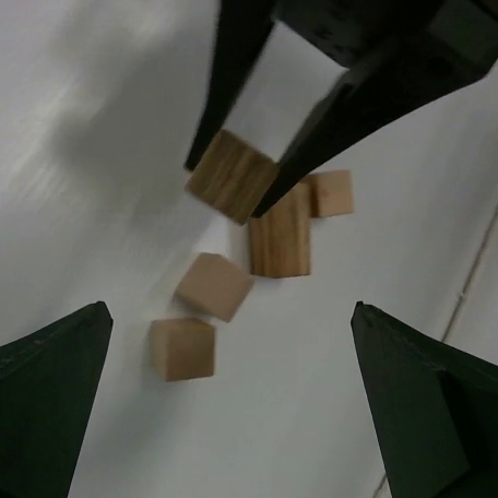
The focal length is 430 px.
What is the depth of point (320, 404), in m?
0.326
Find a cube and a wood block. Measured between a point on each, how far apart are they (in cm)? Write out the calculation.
Cube: pixel (182, 343), depth ≈ 24.1 cm
Wood block: pixel (234, 175), depth ≈ 17.8 cm
Gap in the image plane ≈ 8.7 cm
Depth gap = 24.1 − 17.8 = 6.3 cm
Straight-line distance = √(gap in the image plane² + depth gap²) = √(8.7² + 6.3²) = 10.7 cm
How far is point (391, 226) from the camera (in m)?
0.349
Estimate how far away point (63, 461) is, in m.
0.116
